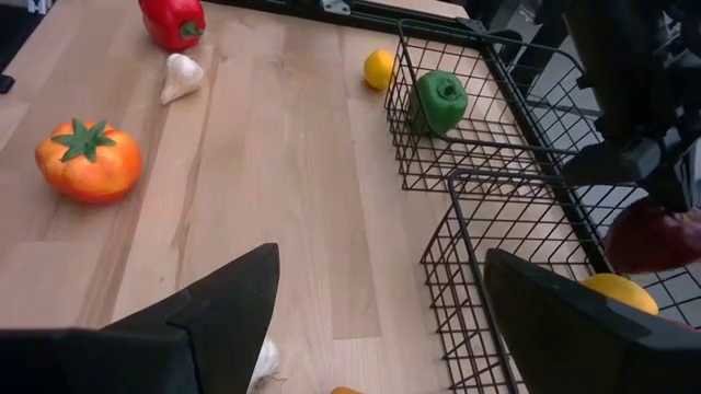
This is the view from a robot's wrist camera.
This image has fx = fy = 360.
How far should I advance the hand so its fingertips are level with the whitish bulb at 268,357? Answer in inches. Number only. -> 4.6
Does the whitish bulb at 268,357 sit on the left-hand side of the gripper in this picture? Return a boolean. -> true
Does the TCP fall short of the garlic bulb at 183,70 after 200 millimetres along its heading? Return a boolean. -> true
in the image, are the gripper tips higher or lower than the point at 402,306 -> higher
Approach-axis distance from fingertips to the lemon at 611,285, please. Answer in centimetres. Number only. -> 22.9
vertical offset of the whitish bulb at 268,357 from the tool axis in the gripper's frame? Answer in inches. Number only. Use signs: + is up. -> -6.1
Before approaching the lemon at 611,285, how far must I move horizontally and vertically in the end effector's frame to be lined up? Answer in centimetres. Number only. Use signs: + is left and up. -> (-27.0, -16.4)
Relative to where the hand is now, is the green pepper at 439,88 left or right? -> right
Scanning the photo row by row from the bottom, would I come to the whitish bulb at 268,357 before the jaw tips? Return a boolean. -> true
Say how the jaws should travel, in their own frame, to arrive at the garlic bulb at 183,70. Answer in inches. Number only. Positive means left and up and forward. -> (8.6, 2.1, 14.4)
